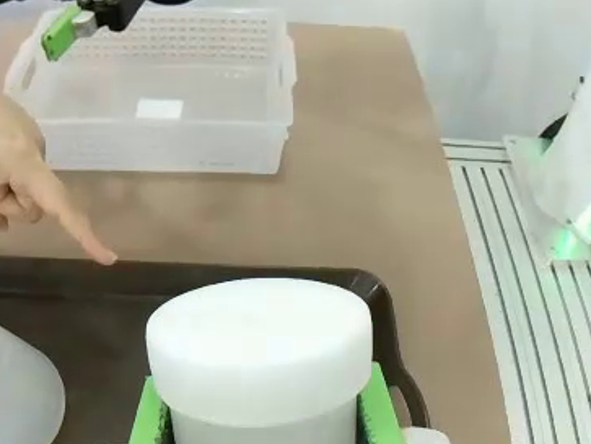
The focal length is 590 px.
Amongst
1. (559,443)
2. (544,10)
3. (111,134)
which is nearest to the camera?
(111,134)

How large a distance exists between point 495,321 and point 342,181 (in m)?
0.276

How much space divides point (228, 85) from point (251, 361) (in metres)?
0.592

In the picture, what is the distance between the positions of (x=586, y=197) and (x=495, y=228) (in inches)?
5.53

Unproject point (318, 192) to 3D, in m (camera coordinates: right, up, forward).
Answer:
(0.022, 0.028, 0.568)

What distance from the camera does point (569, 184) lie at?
30.48 inches

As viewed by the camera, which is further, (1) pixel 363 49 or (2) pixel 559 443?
(1) pixel 363 49

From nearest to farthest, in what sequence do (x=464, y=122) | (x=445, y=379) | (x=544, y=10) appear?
(x=445, y=379) < (x=544, y=10) < (x=464, y=122)

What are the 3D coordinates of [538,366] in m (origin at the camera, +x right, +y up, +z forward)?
(0.292, -0.169, 0.654)

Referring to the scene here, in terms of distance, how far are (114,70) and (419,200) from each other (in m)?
0.387

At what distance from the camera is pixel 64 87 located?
650 millimetres

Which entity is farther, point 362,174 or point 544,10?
point 544,10

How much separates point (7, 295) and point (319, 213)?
0.949 ft

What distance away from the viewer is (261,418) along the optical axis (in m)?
0.110

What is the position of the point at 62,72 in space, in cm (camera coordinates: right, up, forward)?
(-28.0, 18.5, 66.7)

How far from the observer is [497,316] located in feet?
2.277

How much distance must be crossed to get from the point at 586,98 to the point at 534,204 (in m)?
0.174

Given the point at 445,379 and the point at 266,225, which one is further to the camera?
the point at 266,225

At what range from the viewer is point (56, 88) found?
646 mm

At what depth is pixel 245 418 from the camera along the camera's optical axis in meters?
0.110

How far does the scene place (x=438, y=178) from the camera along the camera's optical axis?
1.971ft

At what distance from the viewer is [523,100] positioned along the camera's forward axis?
1804 millimetres

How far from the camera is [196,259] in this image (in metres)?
0.507
